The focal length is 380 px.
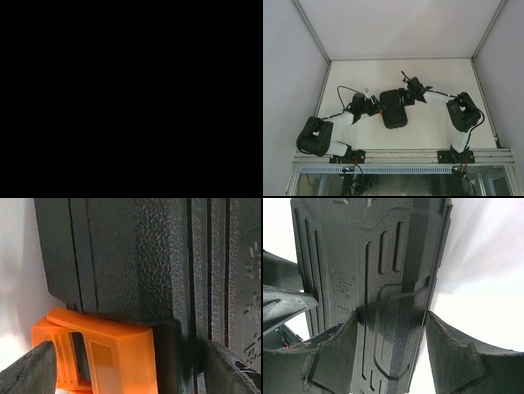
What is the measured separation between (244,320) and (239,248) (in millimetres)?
35

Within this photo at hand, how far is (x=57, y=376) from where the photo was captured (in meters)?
0.150

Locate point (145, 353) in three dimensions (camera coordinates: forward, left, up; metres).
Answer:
(0.128, -0.005, -0.019)

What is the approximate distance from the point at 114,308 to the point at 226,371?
0.143 feet

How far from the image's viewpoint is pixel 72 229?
0.134 meters

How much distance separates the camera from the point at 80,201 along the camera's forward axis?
0.415 ft

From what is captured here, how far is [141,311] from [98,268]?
0.022 meters

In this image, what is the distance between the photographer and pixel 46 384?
13.1 centimetres

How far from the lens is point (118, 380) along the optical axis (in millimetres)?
130

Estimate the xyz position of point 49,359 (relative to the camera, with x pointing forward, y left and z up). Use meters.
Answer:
(0.135, 0.029, -0.023)

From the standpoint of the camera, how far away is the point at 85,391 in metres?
0.152

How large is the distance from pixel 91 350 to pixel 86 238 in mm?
40

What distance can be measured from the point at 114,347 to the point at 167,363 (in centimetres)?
2.1

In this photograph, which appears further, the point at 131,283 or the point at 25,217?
the point at 25,217

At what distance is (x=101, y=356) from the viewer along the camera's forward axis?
5.23 inches

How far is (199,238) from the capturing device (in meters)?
0.132

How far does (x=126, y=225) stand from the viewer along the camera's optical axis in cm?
12.0

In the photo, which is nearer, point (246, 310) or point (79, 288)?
point (79, 288)

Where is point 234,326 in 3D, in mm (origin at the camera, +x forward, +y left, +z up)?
(164, -46, -14)
